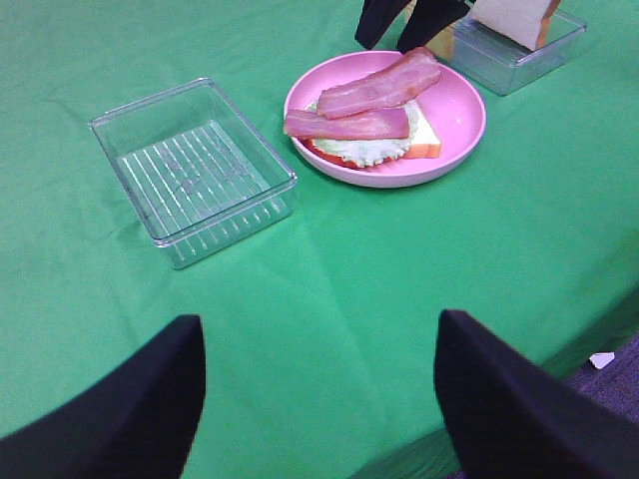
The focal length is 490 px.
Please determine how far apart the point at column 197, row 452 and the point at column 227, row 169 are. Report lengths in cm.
Around 27.4 cm.
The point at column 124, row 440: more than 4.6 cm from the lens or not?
yes
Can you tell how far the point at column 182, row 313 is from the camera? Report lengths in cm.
40.4 cm or so.
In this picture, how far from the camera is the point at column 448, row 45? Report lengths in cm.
That's 61.0 cm.
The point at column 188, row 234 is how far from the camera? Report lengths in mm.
About 400 mm from the camera.
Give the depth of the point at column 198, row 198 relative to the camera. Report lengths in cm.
The camera is 48.7 cm from the point at column 198, row 198.
